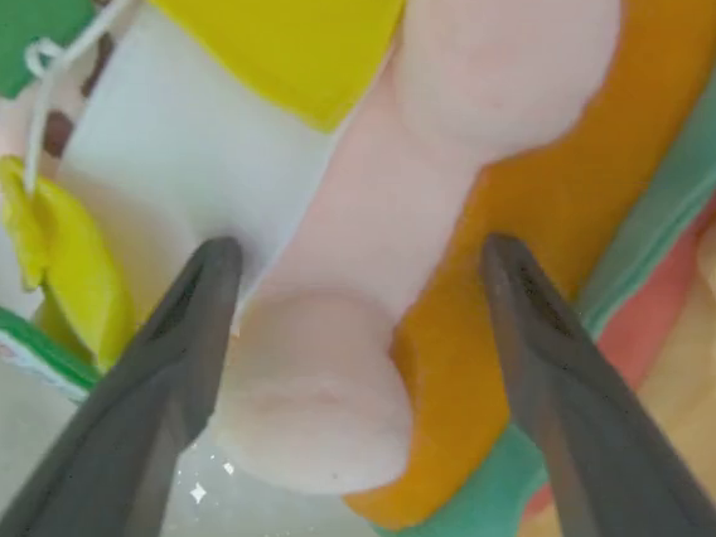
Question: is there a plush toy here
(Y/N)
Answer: Y

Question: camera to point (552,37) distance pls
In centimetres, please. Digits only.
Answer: 8.3

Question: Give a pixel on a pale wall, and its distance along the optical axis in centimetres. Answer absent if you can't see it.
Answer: absent

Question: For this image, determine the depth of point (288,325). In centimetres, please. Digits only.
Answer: 10.2

